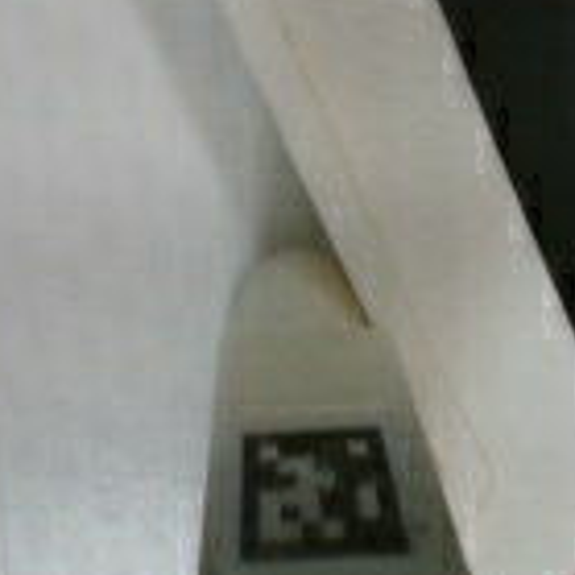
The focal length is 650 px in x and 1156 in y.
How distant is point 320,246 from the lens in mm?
140

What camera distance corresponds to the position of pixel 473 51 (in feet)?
0.448

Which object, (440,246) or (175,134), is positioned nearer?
(440,246)

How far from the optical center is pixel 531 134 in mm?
140

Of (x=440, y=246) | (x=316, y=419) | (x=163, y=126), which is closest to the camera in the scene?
(x=316, y=419)

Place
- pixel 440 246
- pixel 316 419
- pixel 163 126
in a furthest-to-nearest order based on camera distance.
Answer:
pixel 163 126, pixel 440 246, pixel 316 419

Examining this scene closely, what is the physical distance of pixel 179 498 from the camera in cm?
14.9

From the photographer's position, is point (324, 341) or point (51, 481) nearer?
point (324, 341)

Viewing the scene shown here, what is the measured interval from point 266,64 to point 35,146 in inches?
2.18

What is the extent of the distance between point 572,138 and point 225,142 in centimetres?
7.4

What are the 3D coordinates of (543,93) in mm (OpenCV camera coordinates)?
(54, -23, 139)

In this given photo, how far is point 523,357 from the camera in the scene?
11.8cm

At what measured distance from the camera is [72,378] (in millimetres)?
143

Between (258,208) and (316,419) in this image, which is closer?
(316,419)

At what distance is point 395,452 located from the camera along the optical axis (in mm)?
82

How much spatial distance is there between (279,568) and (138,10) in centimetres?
8.4

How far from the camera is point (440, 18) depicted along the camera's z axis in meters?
0.107

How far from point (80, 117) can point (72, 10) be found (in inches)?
0.47

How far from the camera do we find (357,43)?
0.352 feet

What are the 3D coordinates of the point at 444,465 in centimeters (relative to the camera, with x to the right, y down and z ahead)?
(2.9, 1.9, 12.1)

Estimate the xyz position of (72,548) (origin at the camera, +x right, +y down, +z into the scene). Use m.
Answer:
(-0.050, 0.034, 0.150)

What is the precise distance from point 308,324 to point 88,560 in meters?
0.074

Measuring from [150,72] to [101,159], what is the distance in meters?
0.015
